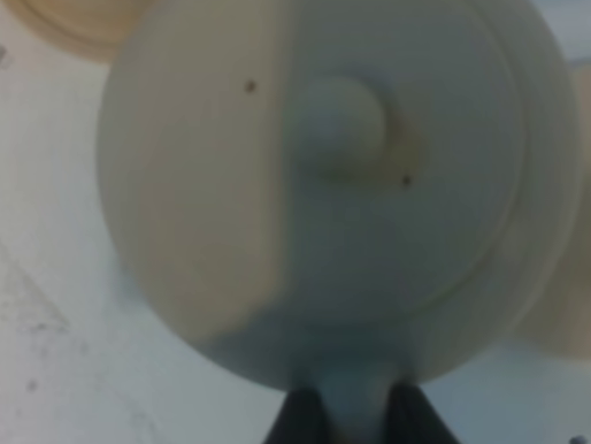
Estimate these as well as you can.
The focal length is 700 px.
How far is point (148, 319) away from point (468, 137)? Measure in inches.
4.9 inches
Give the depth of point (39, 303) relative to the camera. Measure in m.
0.218 metres
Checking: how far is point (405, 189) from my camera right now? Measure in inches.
5.9 inches
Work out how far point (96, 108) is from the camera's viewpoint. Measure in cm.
21.8 centimetres
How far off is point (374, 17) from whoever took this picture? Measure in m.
0.148 metres
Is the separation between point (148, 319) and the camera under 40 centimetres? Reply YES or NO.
YES
